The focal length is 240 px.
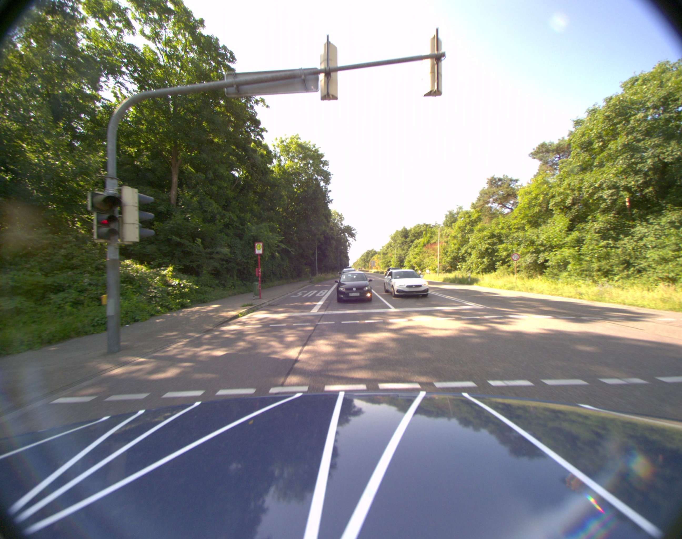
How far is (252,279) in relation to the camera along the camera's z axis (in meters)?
19.6

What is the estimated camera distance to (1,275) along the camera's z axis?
840 centimetres

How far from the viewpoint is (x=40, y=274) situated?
8583mm

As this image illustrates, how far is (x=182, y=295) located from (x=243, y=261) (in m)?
5.68

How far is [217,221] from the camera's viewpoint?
16613 millimetres

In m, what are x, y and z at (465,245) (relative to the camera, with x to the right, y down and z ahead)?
(18.86, -4.07, 36.61)

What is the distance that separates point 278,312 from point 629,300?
14.5 m

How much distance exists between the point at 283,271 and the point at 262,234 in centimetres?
1093

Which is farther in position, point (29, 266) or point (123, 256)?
point (123, 256)

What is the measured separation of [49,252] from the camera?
359 inches

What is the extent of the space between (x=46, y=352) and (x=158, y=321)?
2964 mm

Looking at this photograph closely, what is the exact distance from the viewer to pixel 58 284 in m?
7.87

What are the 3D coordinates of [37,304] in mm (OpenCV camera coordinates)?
(-9631, 1033, 7556)

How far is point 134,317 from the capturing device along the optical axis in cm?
799

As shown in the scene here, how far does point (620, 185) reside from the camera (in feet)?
50.0

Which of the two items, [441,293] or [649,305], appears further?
[441,293]

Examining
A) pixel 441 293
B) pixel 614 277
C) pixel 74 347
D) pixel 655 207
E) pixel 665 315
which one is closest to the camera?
pixel 74 347

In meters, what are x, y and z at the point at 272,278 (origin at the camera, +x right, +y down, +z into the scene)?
(-7.42, 0.68, 25.65)

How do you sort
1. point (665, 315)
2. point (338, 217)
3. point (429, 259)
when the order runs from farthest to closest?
point (338, 217), point (429, 259), point (665, 315)

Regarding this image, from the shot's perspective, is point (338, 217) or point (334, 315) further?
point (338, 217)

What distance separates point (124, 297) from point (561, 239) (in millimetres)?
27093

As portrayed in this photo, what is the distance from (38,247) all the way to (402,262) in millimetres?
74442

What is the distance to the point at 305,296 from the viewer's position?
15.9m
